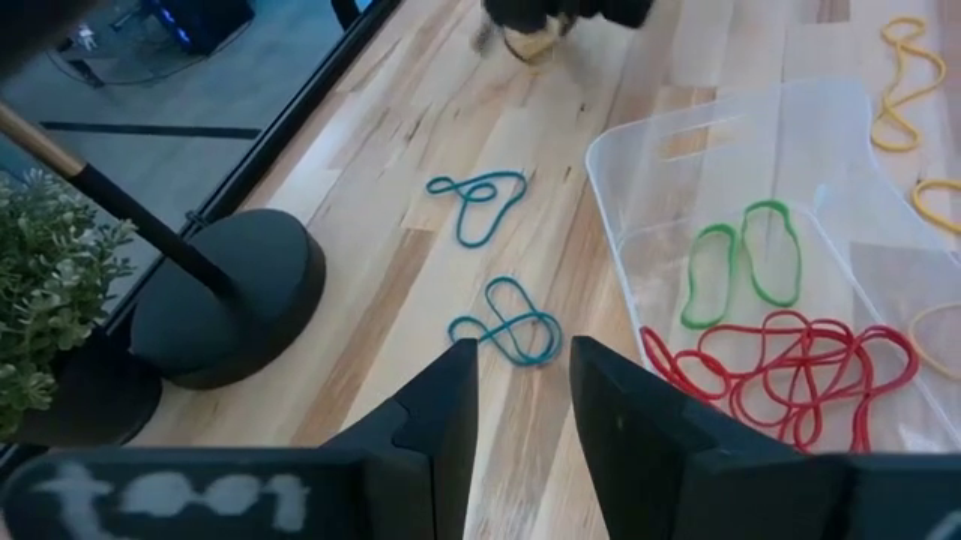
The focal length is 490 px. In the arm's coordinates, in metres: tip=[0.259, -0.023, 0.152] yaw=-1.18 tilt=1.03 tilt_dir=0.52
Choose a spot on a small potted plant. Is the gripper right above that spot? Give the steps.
Small potted plant: at (78, 389)
Where the gripper would land: (582, 518)
Error right in the picture ≈ -0.293 m
Error up in the picture ≈ 0.076 m
Picture right, in the arm's axes = (cos(yaw), sin(yaw)) = (cos(-1.18), sin(-1.18)) = (0.381, -0.925)
Picture up, in the arm's axes = (-sin(yaw), cos(yaw)) = (0.925, 0.381)
Move = error right × picture right + error up × picture up = -0.293 × (0.381, -0.925) + 0.076 × (0.925, 0.381) = (-0.041, 0.300) m
Target = tip + move = (0.259, -0.023) + (-0.041, 0.300) = (0.218, 0.277) m
Distance to move = √((-0.041)² + 0.300²) = 0.303 m
Lined up (within 0.02 m)? 0.303 ≥ 0.02, so no
